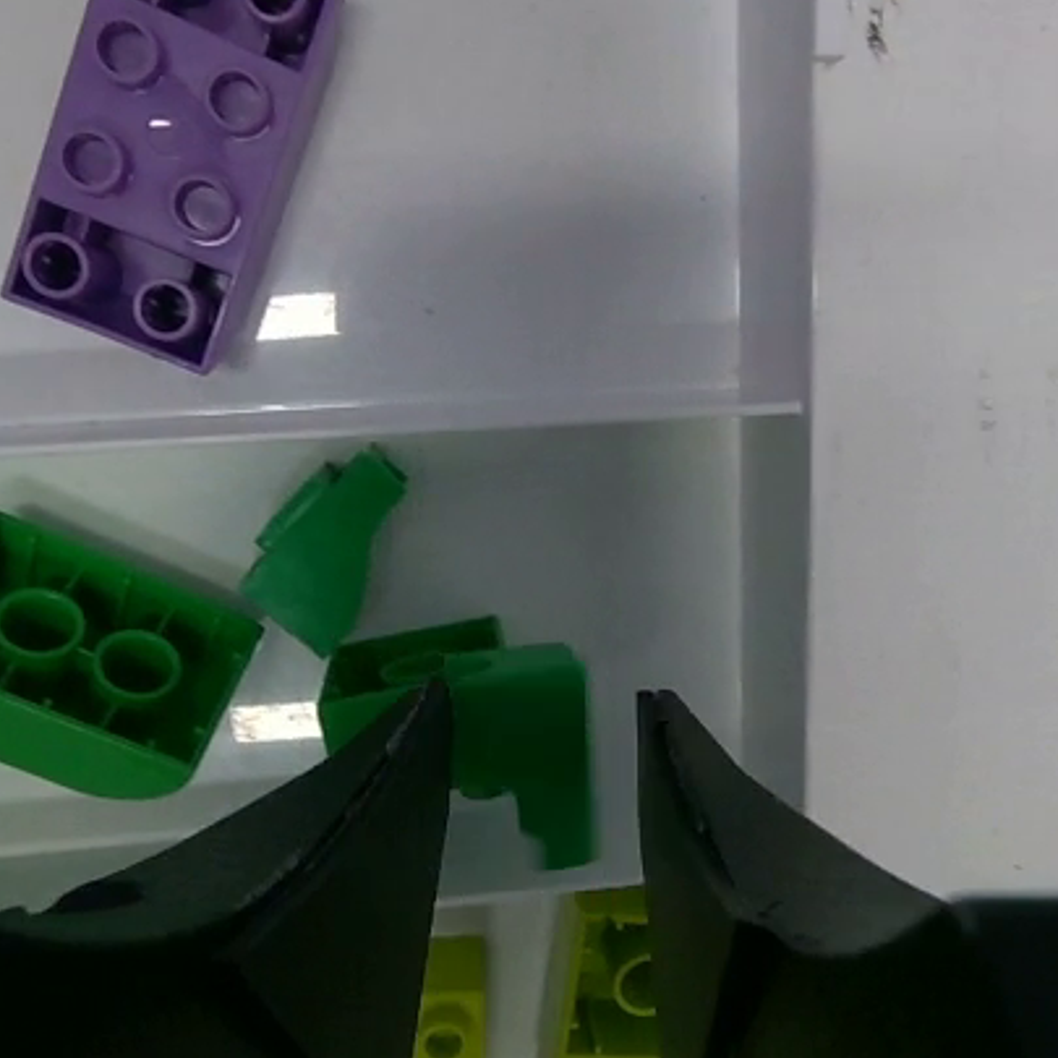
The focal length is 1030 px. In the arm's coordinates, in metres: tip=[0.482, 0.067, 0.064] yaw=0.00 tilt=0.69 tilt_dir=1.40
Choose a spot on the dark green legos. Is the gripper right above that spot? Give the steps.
Dark green legos: at (64, 657)
Spot straight below the gripper: (534, 683)
Error right in the picture ≈ -0.074 m
Error up in the picture ≈ 0.003 m
Picture right, in the arm's axes = (cos(yaw), sin(yaw)) = (cos(0.00), sin(0.00)) = (1.000, 0.000)
Picture up, in the arm's axes = (-sin(yaw), cos(yaw)) = (0.000, 1.000)
Move = error right × picture right + error up × picture up = -0.074 × (1.000, 0.000) + 0.003 × (0.000, 1.000) = (-0.074, 0.003) m
Target = tip + move = (0.482, 0.067) + (-0.074, 0.003) = (0.408, 0.070) m
Length of the move = √((-0.074)² + 0.003²) = 0.074 m
Lined up (within 0.02 m)? 0.074 ≥ 0.02, so no
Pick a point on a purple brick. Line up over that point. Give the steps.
Purple brick: at (173, 155)
Spot straight below the gripper: (534, 683)
Error right in the picture ≈ -0.053 m
Error up in the picture ≈ 0.079 m
Picture right, in the arm's axes = (cos(yaw), sin(yaw)) = (cos(0.00), sin(0.00)) = (1.000, 0.000)
Picture up, in the arm's axes = (-sin(yaw), cos(yaw)) = (0.000, 1.000)
Move = error right × picture right + error up × picture up = -0.053 × (1.000, 0.000) + 0.079 × (0.000, 1.000) = (-0.053, 0.079) m
Target = tip + move = (0.482, 0.067) + (-0.053, 0.079) = (0.429, 0.146) m
Length of the move = √((-0.053)² + 0.079²) = 0.095 m
Lined up before the move (within 0.02 m)? 0.095 ≥ 0.02, so no
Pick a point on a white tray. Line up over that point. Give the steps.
White tray: at (774, 265)
Spot straight below the gripper: (534, 683)
Error right in the picture ≈ 0.047 m
Error up in the picture ≈ 0.067 m
Picture right, in the arm's axes = (cos(yaw), sin(yaw)) = (cos(0.00), sin(0.00)) = (1.000, 0.000)
Picture up, in the arm's axes = (-sin(yaw), cos(yaw)) = (0.000, 1.000)
Move = error right × picture right + error up × picture up = 0.047 × (1.000, 0.000) + 0.067 × (0.000, 1.000) = (0.047, 0.067) m
Target = tip + move = (0.482, 0.067) + (0.047, 0.067) = (0.529, 0.134) m
Length of the move = √(0.047² + 0.067²) = 0.082 m
Lined up before the move (within 0.02 m)? 0.082 ≥ 0.02, so no
